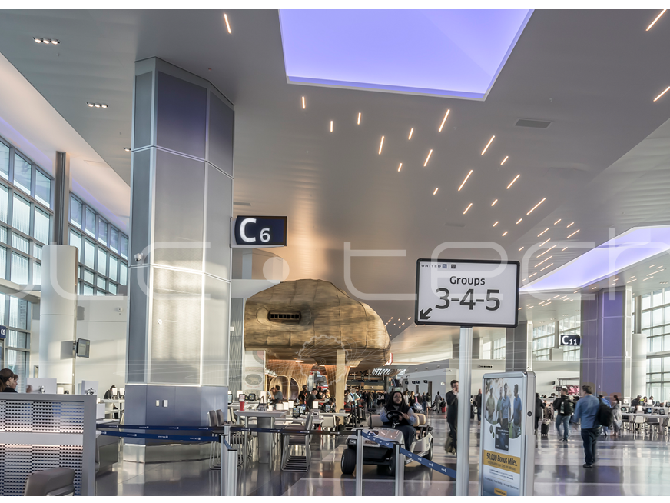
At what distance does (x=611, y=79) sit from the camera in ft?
34.5

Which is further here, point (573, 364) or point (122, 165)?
point (573, 364)

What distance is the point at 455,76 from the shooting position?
11155 millimetres

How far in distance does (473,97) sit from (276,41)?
3593 mm

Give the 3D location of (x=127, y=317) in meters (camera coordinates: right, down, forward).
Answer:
(-3.01, 0.96, 9.93)

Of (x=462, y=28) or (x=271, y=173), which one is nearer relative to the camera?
(x=462, y=28)

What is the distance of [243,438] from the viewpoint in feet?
38.8

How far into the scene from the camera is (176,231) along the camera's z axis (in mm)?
10068

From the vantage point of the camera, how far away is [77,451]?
5.46 m

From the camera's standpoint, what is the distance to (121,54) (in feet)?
32.6

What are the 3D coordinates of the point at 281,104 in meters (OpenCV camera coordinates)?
(-0.92, -2.53, 11.82)

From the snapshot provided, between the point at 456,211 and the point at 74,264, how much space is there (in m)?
11.2

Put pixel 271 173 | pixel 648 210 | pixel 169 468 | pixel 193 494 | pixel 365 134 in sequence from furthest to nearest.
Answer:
pixel 648 210, pixel 271 173, pixel 365 134, pixel 169 468, pixel 193 494

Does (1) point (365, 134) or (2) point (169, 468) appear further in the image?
(1) point (365, 134)

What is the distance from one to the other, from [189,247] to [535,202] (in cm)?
1096

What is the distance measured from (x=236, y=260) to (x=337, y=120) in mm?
15415

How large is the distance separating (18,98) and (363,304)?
655 inches

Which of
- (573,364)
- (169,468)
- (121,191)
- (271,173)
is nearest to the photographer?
(169,468)

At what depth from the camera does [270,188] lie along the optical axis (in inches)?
681

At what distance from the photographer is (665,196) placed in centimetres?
1760

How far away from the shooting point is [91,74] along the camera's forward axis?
10647 millimetres

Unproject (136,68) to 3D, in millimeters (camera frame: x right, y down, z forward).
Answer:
(-2989, -2746, 10270)

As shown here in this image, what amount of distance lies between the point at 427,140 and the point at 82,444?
9.75 metres
